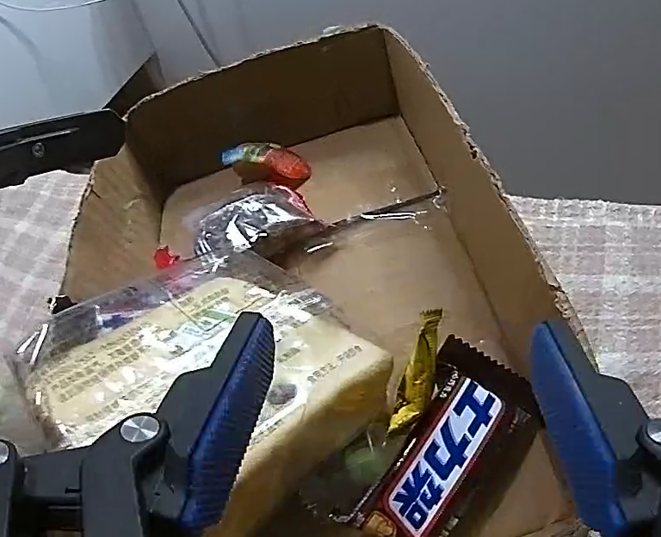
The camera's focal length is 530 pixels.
> Which one's further back, pixel (x=282, y=372) or pixel (x=597, y=144)? Tell me briefly.
It's pixel (x=597, y=144).
> More than 140 mm between the camera and pixel (x=12, y=428)? (yes/no)
yes
> Is pixel (x=404, y=309) out past 510 mm from the camera? (yes/no)
no
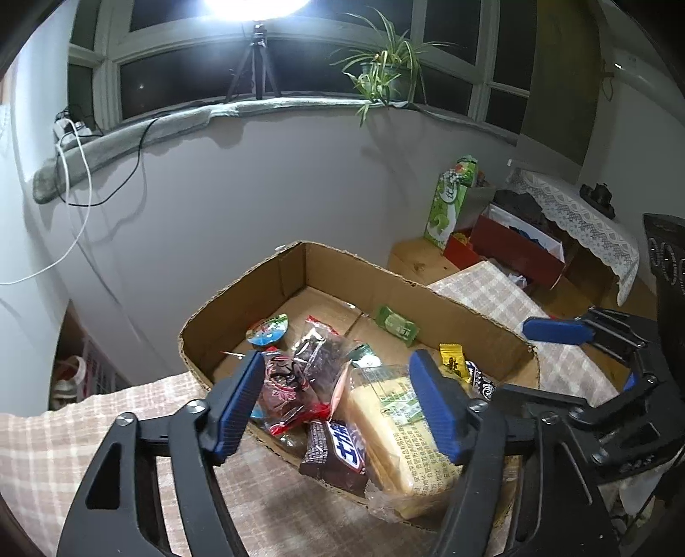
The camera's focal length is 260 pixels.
> Which one's further back, pixel (x=204, y=182) or pixel (x=504, y=369)? Tell me briefly.
It's pixel (x=204, y=182).
> More than 300 mm between the camera and pixel (x=251, y=97)? (yes/no)
yes
> Is pixel (x=492, y=414) out past 40 mm from the camera? (yes/no)
yes
